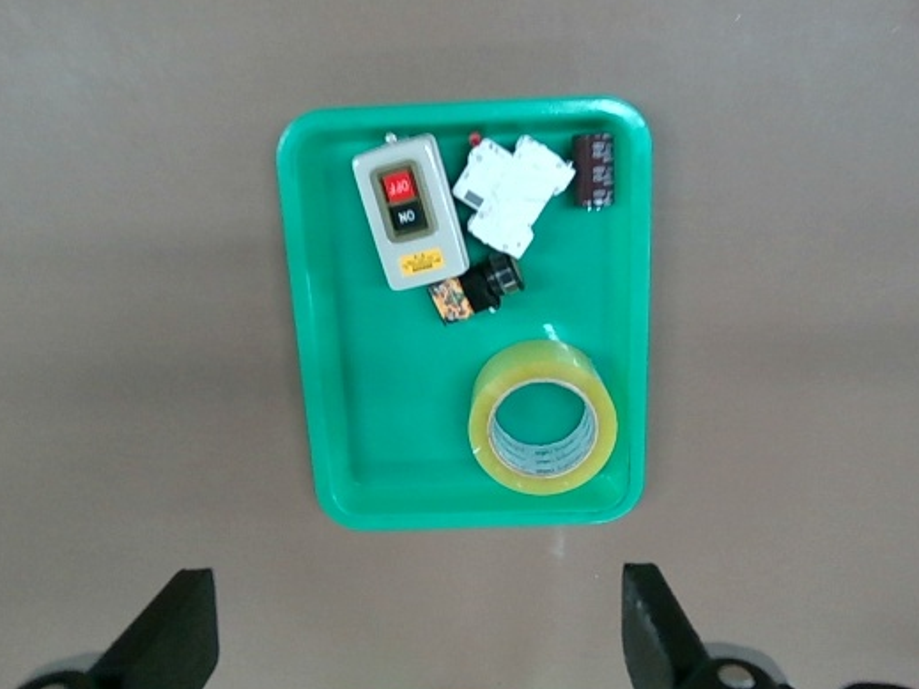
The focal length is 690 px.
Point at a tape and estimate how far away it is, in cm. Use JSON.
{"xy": [553, 466], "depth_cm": 53.5}
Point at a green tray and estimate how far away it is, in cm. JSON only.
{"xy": [392, 372], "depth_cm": 55.4}
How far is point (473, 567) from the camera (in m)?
0.60
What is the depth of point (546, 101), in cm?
47.3
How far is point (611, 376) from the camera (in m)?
0.55
